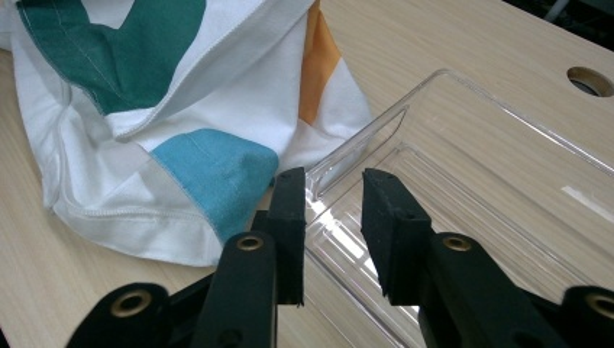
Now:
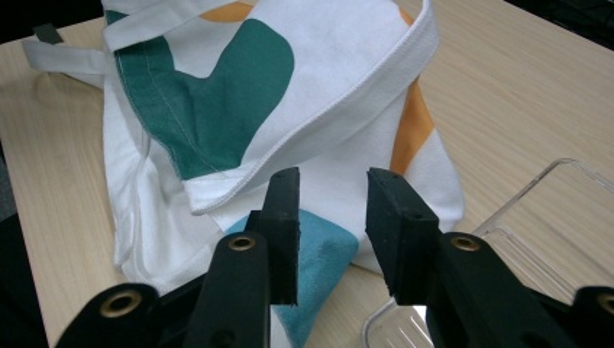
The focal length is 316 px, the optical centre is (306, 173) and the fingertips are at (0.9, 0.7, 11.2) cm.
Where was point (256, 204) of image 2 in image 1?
[181, 130]
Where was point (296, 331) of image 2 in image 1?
[224, 231]
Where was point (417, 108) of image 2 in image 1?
[324, 40]
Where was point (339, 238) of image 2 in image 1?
[259, 152]
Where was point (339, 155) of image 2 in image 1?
[254, 82]
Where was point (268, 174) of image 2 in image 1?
[187, 101]
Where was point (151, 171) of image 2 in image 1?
[74, 118]
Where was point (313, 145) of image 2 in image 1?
[225, 69]
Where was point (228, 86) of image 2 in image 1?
[144, 28]
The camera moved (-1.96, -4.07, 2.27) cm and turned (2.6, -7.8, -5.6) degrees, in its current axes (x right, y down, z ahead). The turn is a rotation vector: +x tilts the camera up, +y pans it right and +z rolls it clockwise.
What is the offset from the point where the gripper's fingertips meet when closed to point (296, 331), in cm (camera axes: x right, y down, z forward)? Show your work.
In image 1: (224, 231)
Lens distortion: small
Corrected for the turn = (224, 231) rotated by (-2.6, 7.8, 5.6) degrees = (262, 238)
Parallax in y = 238 − 331 = -93 px
Pixels from centre = 238 − 173 = 65 px
Depth = (focal length × move down − pixels from centre × move ahead) ÷ parallax = (316 × (-4.07) − 65 × 2.27) ÷ (-93) = (-1286.12 − 147.55) ÷ (-93) = -1433.67 ÷ (-93) = 15.4 cm
Right of the camera = (x − centre x) × depth ÷ focal length = (296 − 306) × 15.4 ÷ 316 = -0.5 cm
Down from the camera = (y − centre y) × depth ÷ focal length = (331 − 173) × 15.4 ÷ 316 = 7.7 cm
Offset = (right, down, depth) − fingertips = (-0.5, 7.7, 15.4) − (0.9, 0.7, 11.2) = (-1.4, 7.0, 4.2) cm
Between the fingers? no
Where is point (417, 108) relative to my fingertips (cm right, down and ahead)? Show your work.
In image 1: (324, 40)
Lens distortion: small
Corrected for the turn = (324, 40) rotated by (-2.6, 7.8, 5.6) degrees = (379, 59)
Parallax in y = 59 − 108 = -49 px
Pixels from centre = 59 − 173 = -114 px
Depth = (focal length × move down − pixels from centre × move ahead) ÷ parallax = (316 × (-4.07) − (-114) × 2.27) ÷ (-49) = (-1286.12 − (-258.78)) ÷ (-49) = -1027.34 ÷ (-49) = 21.0 cm
Right of the camera = (x − centre x) × depth ÷ focal length = (417 − 306) × 21.0 ÷ 316 = 7.4 cm
Down from the camera = (y − centre y) × depth ÷ focal length = (108 − 173) × 21.0 ÷ 316 = -4.3 cm
Offset = (right, down, depth) − fingertips = (7.4, -4.3, 21.0) − (0.9, 0.7, 11.2) = (6.5, -5.0, 9.8) cm
Between the fingers? no
